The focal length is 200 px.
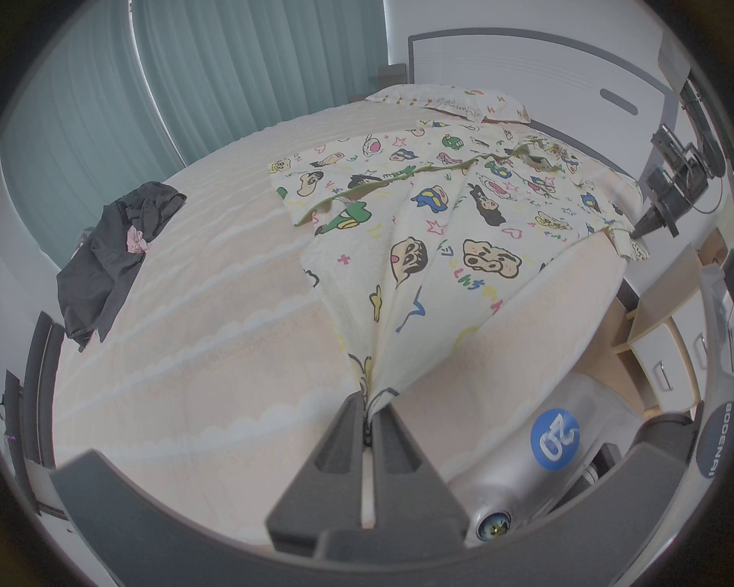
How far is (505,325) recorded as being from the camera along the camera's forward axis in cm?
12.2

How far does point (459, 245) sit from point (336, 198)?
14.2 centimetres

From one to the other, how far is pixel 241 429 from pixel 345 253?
0.146 m

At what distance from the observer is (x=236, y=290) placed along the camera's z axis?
0.556 feet

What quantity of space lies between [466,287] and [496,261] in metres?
0.043

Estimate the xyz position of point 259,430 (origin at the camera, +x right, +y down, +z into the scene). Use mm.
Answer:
(-67, 88, 101)

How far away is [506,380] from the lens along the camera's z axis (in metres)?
0.106

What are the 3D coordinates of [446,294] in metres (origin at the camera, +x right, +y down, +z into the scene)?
(0.054, 0.001, 0.125)

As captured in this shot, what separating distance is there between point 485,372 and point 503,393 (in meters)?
0.020

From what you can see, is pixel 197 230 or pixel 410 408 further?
pixel 197 230

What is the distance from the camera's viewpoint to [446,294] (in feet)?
0.412

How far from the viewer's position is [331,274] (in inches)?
5.58

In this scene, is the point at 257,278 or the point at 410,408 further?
the point at 257,278

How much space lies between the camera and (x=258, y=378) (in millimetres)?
121

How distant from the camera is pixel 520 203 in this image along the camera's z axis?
191mm

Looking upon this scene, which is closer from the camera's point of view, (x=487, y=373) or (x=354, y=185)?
(x=487, y=373)

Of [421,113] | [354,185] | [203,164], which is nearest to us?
[354,185]

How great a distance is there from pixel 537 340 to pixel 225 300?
0.265 meters

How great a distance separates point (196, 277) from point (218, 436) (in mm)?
179

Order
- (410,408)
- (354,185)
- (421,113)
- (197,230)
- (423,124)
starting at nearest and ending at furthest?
1. (410,408)
2. (354,185)
3. (197,230)
4. (423,124)
5. (421,113)

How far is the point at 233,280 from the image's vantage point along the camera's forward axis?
0.177 meters

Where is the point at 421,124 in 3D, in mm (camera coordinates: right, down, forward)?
(123, -371, 345)

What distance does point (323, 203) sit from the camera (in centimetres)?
21.3
